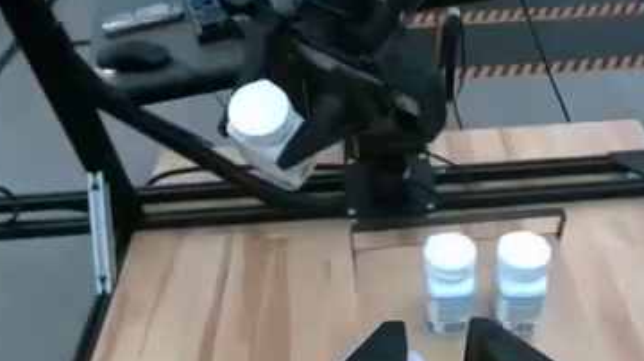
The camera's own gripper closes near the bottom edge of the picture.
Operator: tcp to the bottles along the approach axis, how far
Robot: 0.321 meters
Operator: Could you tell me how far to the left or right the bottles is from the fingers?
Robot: 0.051 meters to the right
